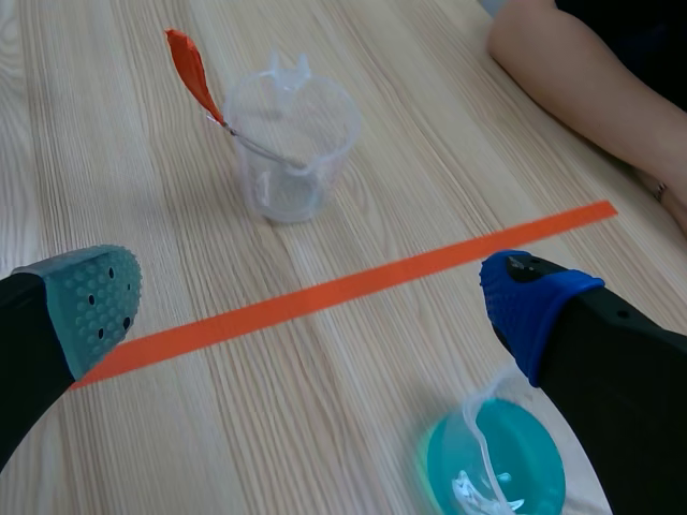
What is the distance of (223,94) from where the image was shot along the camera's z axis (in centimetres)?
41.4

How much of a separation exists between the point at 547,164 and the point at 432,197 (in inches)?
6.01

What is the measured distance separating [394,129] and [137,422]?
1.125 ft

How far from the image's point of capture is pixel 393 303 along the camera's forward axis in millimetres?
332

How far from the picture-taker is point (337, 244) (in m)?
0.35

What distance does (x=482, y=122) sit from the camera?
0.47 metres

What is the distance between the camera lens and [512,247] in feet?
1.25

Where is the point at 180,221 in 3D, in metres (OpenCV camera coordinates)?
(-0.135, -0.027, 0.334)

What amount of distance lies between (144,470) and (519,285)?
250mm

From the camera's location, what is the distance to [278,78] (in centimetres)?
31.9

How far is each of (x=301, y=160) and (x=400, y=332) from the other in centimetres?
18.1

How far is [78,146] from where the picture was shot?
1.156ft

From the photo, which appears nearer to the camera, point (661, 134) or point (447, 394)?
point (447, 394)

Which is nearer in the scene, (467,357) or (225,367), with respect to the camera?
(225,367)

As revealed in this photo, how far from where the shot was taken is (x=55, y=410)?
0.25 metres

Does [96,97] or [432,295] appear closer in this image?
[432,295]

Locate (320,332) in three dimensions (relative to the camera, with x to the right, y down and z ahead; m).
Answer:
(-0.022, 0.056, 0.309)

